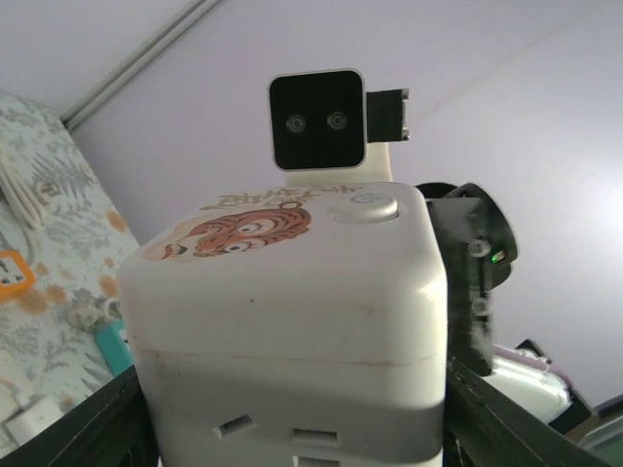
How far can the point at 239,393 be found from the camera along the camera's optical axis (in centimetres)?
7.4

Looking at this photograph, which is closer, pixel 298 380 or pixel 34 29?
pixel 298 380

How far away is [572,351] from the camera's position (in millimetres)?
731

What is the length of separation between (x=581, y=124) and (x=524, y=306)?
31.6 centimetres

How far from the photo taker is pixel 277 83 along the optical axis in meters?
0.181

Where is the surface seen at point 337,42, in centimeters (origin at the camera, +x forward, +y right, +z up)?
(76.5, 4.6, 34.7)

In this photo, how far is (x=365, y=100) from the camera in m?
0.182

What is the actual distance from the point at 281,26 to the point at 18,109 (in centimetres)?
49.2

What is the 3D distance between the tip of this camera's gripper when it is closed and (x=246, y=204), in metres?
0.043

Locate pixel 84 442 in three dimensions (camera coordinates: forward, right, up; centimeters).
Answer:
(6.0, -3.4, -3.1)

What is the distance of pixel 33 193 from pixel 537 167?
0.790m

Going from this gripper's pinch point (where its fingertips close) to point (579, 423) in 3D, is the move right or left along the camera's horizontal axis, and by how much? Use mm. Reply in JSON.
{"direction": "right", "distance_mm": 247}

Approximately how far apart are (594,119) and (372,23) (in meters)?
0.401

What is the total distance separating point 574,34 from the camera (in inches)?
27.76

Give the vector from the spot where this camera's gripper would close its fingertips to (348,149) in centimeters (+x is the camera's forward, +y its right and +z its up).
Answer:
(9.0, 1.9, 7.1)

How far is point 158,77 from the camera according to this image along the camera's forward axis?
823 millimetres

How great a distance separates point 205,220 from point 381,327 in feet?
0.150

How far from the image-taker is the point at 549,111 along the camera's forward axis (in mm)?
717

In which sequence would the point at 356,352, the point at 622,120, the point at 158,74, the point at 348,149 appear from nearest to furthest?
the point at 356,352 → the point at 348,149 → the point at 622,120 → the point at 158,74

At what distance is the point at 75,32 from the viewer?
2.205 ft

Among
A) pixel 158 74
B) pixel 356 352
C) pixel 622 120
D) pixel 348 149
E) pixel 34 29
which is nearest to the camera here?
pixel 356 352

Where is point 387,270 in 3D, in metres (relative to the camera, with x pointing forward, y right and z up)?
(0.066, 0.012, -0.006)

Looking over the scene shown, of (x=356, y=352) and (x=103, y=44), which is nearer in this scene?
(x=356, y=352)

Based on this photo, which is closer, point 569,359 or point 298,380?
point 298,380

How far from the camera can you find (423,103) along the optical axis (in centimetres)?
74.7

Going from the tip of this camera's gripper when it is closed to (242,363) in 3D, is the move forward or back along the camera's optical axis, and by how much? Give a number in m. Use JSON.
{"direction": "back", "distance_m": 0.024}

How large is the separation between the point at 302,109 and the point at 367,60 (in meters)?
0.638
